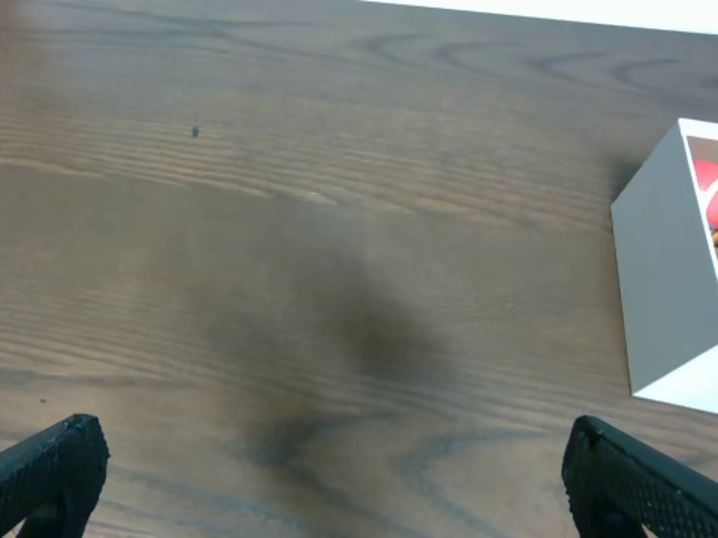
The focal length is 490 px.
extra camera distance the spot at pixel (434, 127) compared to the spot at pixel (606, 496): 42.0 cm
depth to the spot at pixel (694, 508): 6.4 cm
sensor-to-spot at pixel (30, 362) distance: 33.9 cm
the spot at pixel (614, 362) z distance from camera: 37.8 cm
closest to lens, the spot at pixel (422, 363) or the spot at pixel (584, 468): the spot at pixel (584, 468)
